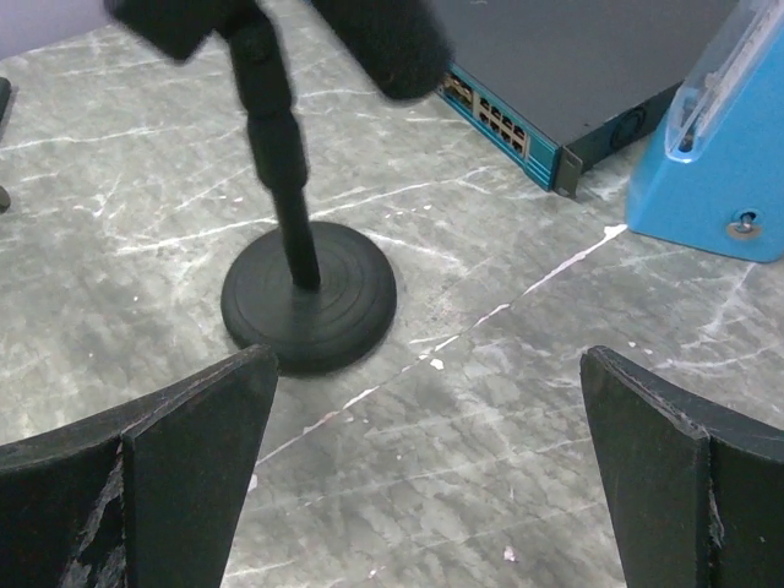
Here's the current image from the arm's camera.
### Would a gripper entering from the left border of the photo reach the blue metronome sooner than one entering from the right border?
no

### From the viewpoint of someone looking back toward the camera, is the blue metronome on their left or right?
left

